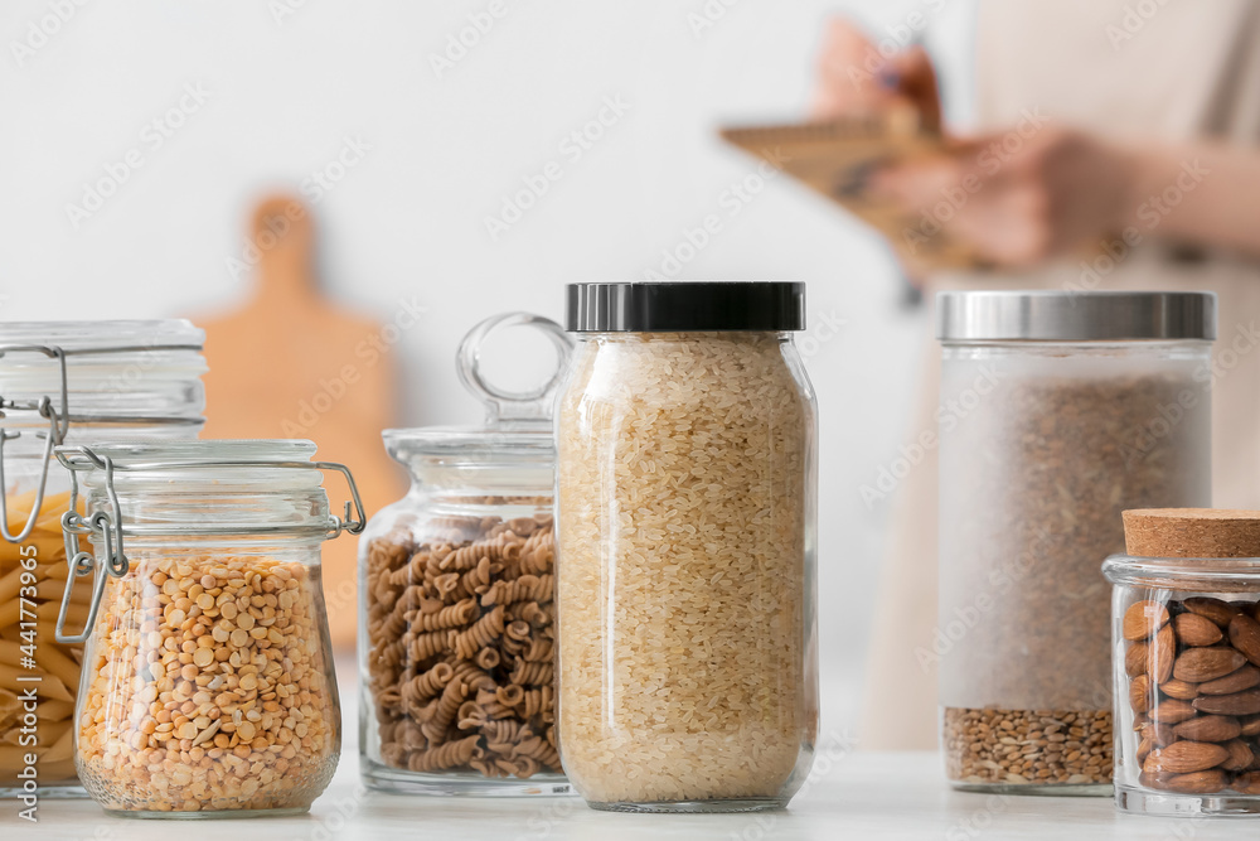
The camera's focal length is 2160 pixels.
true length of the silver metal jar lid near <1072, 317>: 11.5 cm.
